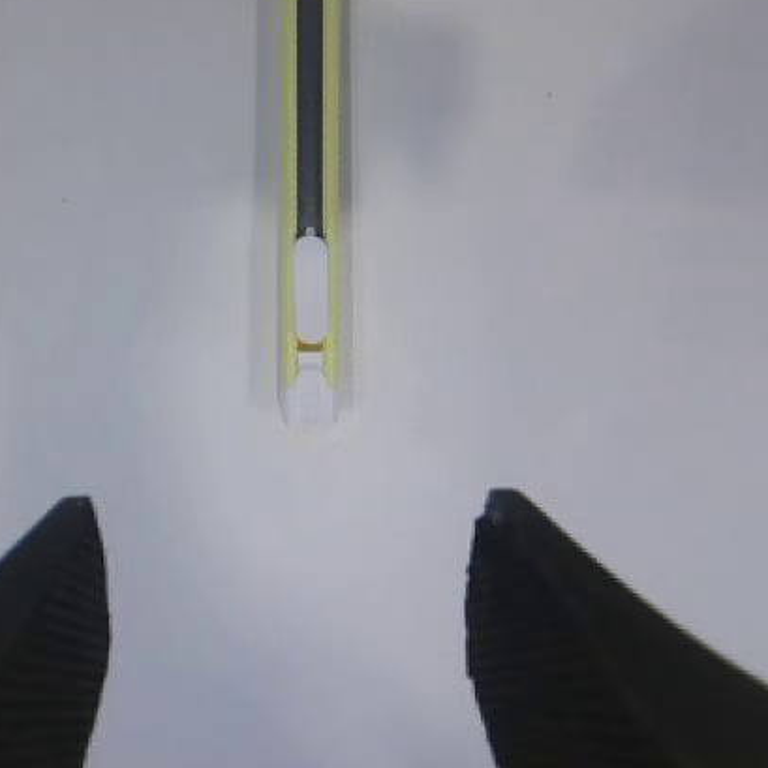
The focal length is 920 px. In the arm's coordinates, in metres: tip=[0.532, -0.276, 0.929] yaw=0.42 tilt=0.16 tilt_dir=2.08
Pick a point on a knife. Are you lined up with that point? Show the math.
Knife: pixel (305, 175)
Where the gripper would land: (279, 300)
Gap right in the picture ≈ 0.008 m
Gap up in the picture ≈ 0.032 m
Picture right, in the arm's axes = (cos(yaw), sin(yaw)) = (cos(0.42), sin(0.42)) = (0.913, 0.408)
Picture up, in the arm's axes = (-sin(yaw), cos(yaw)) = (-0.408, 0.913)
Move = gap right · picture right + gap up · picture up = 0.008 · (0.913, 0.408) + 0.032 · (-0.408, 0.913) = (-0.006, 0.032) m
New position = tip + move = (0.532, -0.276) + (-0.006, 0.032) = (0.526, -0.244) m
Distance to move = √((-0.006)² + 0.032²) = 0.033 m
Lined up (within 0.02 m)? 0.033 ≥ 0.02, so no
